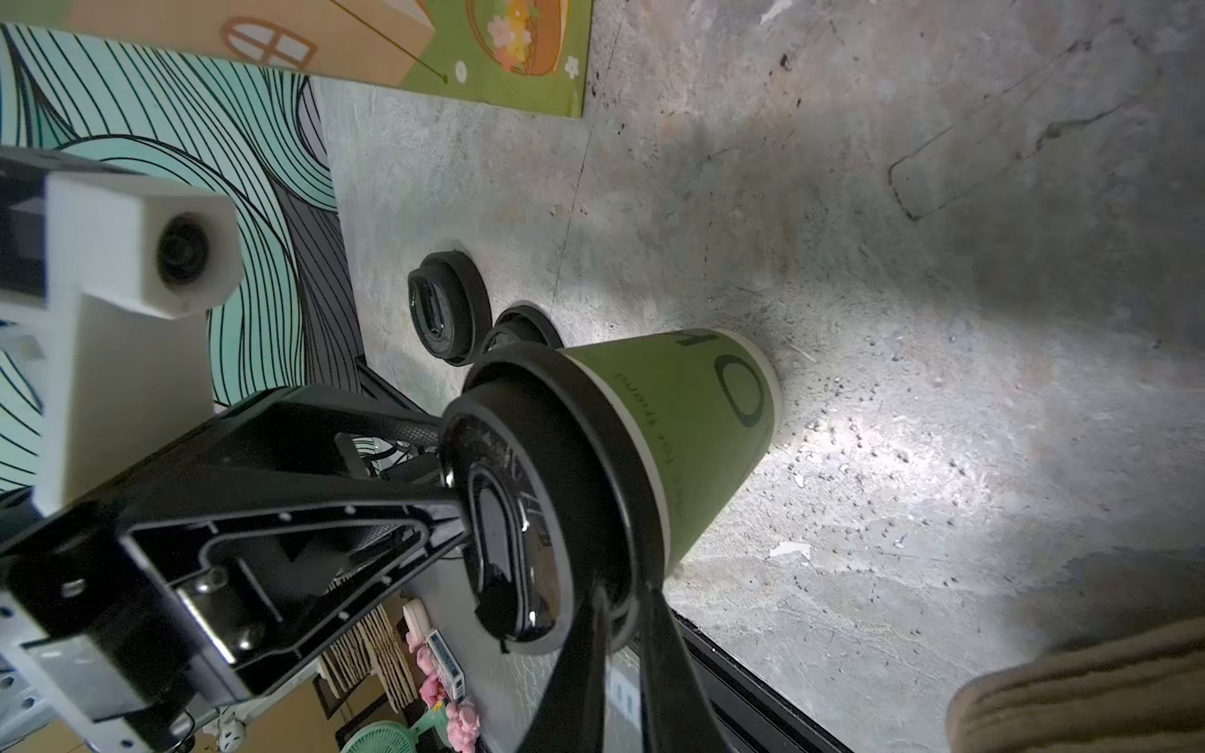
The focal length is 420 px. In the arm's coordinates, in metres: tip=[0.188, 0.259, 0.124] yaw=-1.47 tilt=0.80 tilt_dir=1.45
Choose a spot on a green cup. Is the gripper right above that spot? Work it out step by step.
Green cup: pixel (692, 390)
Where the gripper would land: (632, 597)
Offset right in the picture ~ -0.017 m, ignoring height (the point only appears right of the landing spot because of the viewpoint)
Offset up in the picture ~ 0.032 m
Picture right, in the arm's axes = (cos(yaw), sin(yaw)) = (cos(-1.47), sin(-1.47)) = (0.101, -0.995)
Picture up, in the arm's axes = (-sin(yaw), cos(yaw)) = (0.995, 0.101)
Move = offset right * picture right + offset up * picture up = -0.017 * (0.101, -0.995) + 0.032 * (0.995, 0.101) = (0.030, 0.020) m
Target = tip + move = (0.188, 0.259) + (0.030, 0.020) = (0.218, 0.279) m
Distance to move = sqrt(0.030**2 + 0.020**2) = 0.036 m
Lined up (within 0.02 m)? 0.036 >= 0.02, so no
